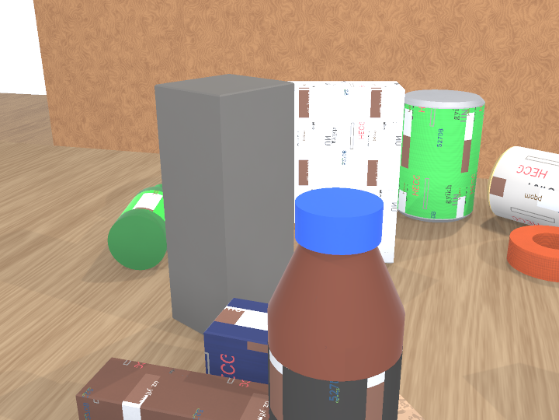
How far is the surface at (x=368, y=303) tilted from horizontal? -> 66°.
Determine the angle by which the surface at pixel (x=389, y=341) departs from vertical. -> 0°.
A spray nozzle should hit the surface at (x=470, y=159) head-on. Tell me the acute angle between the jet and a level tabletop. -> 0°.
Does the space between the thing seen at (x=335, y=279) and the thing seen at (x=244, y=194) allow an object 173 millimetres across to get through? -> No.
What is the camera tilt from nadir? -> 69°.
